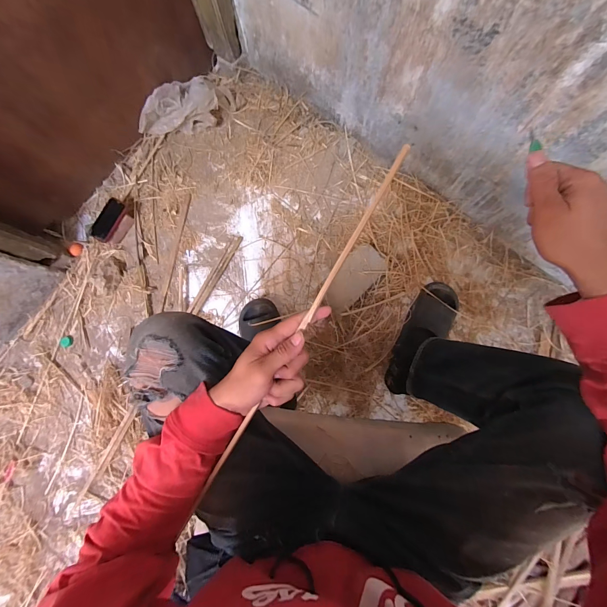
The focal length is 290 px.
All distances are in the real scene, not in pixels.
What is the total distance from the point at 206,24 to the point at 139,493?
3.818 feet

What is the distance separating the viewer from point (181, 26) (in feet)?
2.807

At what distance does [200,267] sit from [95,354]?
0.412 metres

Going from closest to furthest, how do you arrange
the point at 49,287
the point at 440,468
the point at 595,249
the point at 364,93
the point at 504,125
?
the point at 595,249 → the point at 440,468 → the point at 504,125 → the point at 364,93 → the point at 49,287

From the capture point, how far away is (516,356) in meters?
0.472

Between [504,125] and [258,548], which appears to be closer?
[258,548]

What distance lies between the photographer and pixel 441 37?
55.1 centimetres

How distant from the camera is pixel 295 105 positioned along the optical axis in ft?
3.158

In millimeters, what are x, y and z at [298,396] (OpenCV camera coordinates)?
(-13, 266, 844)

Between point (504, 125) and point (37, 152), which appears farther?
point (37, 152)

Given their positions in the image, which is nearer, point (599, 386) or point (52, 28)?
point (599, 386)

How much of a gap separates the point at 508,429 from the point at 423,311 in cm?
46.3

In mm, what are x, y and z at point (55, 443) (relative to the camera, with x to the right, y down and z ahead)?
(-735, 415, 873)

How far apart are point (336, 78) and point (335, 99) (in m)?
0.067

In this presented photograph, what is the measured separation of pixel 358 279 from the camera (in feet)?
2.712

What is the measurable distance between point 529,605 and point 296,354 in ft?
2.986

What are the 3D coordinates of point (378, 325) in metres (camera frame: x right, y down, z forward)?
(0.217, 0.064, 0.849)

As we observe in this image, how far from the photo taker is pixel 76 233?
95.4cm

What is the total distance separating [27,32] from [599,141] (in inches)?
44.74

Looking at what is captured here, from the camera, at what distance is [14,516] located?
0.857 metres

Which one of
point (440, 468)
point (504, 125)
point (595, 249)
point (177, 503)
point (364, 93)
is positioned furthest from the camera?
point (364, 93)

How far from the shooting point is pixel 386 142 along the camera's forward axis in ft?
2.828

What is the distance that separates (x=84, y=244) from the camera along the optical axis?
0.929 m
